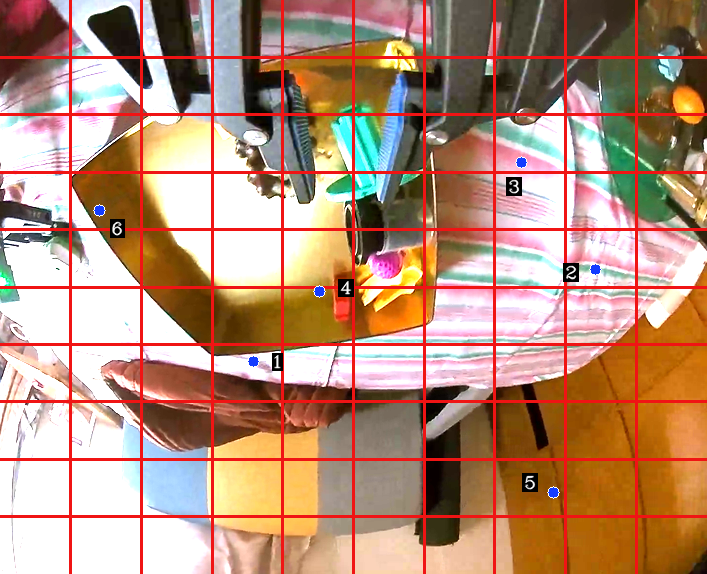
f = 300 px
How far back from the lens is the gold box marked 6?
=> 19.2 cm.
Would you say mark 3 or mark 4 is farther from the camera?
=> Mark 4.
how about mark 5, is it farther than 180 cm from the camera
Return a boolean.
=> False
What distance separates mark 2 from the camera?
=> 35.6 cm.
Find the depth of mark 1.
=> 46.7 cm.
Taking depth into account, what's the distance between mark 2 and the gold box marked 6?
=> 62.5 cm.
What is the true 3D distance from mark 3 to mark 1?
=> 46.3 cm.
